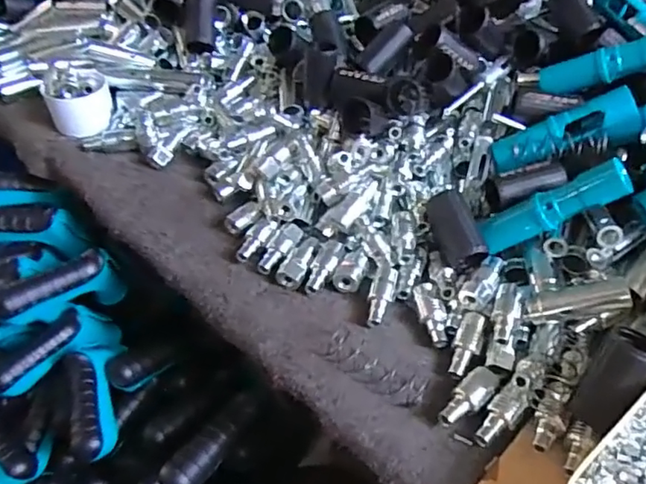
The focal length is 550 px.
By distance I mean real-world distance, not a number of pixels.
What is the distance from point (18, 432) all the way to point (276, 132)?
0.426m

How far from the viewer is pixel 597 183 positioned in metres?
0.405

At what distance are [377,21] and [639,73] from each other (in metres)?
0.257

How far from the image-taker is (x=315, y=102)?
57.4 centimetres

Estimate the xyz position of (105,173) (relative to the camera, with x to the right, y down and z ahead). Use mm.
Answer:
(-223, -71, 581)

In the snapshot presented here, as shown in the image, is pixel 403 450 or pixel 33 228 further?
pixel 33 228

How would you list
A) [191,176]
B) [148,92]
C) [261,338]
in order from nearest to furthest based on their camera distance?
1. [261,338]
2. [191,176]
3. [148,92]

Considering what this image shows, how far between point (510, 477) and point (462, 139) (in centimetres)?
30.4

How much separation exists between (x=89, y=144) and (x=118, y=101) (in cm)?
6.0

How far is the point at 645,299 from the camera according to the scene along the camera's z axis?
40.7 cm

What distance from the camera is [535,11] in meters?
0.586

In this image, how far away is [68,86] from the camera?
0.586 m

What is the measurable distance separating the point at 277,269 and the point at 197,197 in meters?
0.140

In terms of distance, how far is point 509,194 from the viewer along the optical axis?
452 mm

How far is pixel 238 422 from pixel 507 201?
1.038 ft

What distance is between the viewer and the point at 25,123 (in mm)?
634

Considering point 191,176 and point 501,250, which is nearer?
point 501,250

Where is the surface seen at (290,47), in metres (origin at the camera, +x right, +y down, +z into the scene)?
(-0.033, -0.202, 0.576)

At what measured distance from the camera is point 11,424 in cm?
61.9

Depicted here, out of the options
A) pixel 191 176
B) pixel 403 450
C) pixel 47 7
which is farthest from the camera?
pixel 47 7

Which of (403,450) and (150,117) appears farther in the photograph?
(150,117)

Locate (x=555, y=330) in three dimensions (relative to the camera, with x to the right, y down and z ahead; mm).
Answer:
(176, 67, 411)

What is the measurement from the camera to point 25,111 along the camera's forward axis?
0.651 metres
